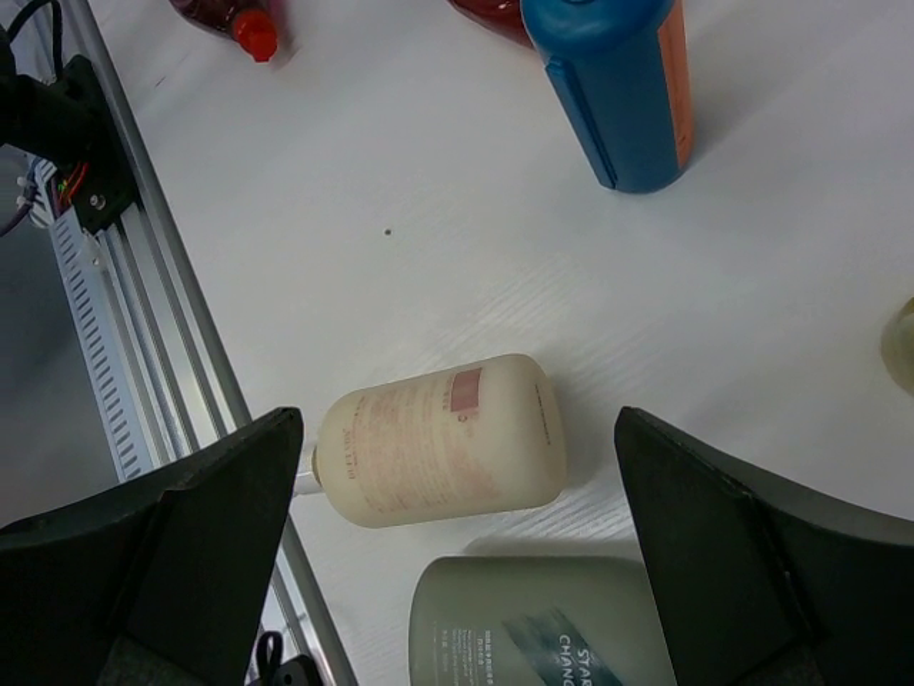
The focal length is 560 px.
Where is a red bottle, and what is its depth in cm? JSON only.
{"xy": [239, 20], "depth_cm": 41.7}
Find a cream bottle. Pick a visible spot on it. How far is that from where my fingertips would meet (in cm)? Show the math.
Where the fingertips would meet: at (456, 422), depth ≈ 14.9 cm
Cream bottle: at (461, 442), depth ≈ 25.3 cm
Ahead = object depth − fingertip depth = 25.3 − 14.9 = 10.4 cm
Right of the fingertips ≈ 0.1 cm
Down from the fingertips ≈ 2.3 cm
Distance = √(ahead² + right² + down²) = √(10.4² + 0.1² + 2.3²) = 10.7 cm
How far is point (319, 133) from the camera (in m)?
0.420
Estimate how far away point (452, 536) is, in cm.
32.9
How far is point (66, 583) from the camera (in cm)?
6.2
